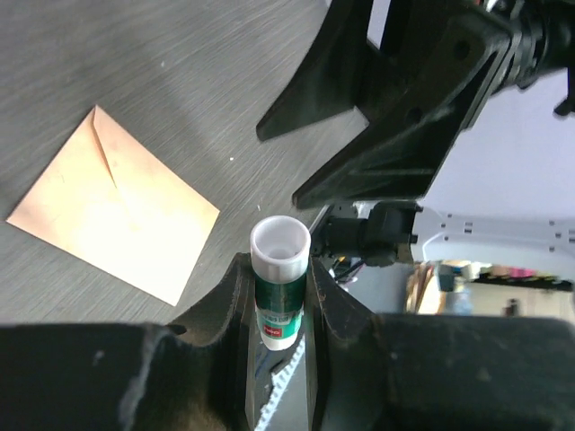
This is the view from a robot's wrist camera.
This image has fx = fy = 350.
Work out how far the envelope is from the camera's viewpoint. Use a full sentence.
From where the picture was taken, the envelope is about 0.293 m away.
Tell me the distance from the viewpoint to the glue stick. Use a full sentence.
From the lens, the glue stick is about 0.114 m away.
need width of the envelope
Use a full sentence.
The envelope is roughly 0.110 m across.
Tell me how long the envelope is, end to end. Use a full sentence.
Physically, the envelope is about 0.158 m in length.
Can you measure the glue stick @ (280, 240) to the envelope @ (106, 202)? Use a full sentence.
The glue stick @ (280, 240) and the envelope @ (106, 202) sit about 0.234 m from each other.
